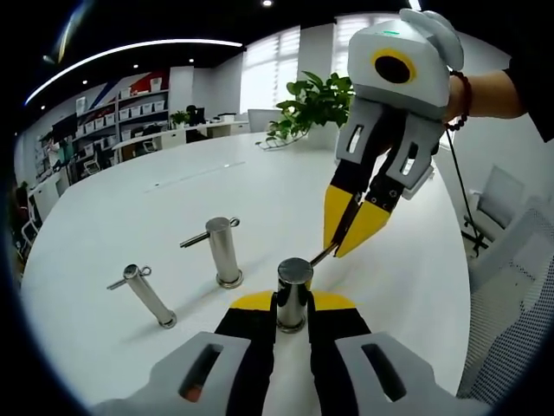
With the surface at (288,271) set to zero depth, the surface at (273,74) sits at 284 cm.
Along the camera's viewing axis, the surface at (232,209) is 28 cm out.
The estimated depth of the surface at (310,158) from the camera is 59 cm.
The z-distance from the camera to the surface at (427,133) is 9 cm.
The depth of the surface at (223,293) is 15 cm.
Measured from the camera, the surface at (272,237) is 22 cm away.
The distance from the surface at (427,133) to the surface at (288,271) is 13 cm.
